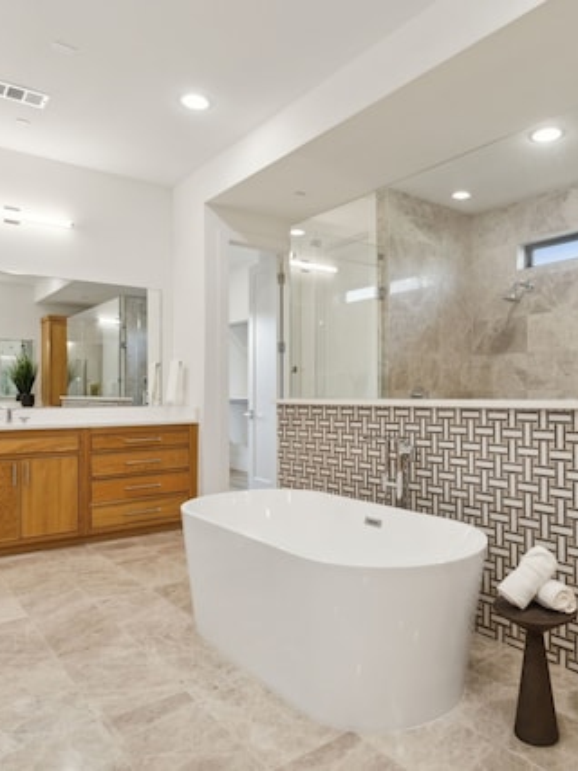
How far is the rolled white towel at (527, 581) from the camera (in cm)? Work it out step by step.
Edge pixels: (551, 551), (506, 602)
Real size ≈ 21.0 cm
Apparent size = √((551 − 506)² + (602 − 551)²) = 68 px
Focal length ≈ 570 px
Depth = focal length × real size / apparent size = 570 × 21.0 / 68 = 176.0 cm
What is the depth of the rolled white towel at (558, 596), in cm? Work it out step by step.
Edge pixels: (537, 592), (577, 607)
Real size ≈ 13.2 cm
Apparent size = √((577 − 537)² + (607 − 592)²) = 43 px
Depth = focal length × real size / apparent size = 570 × 13.2 / 43 = 175.0 cm
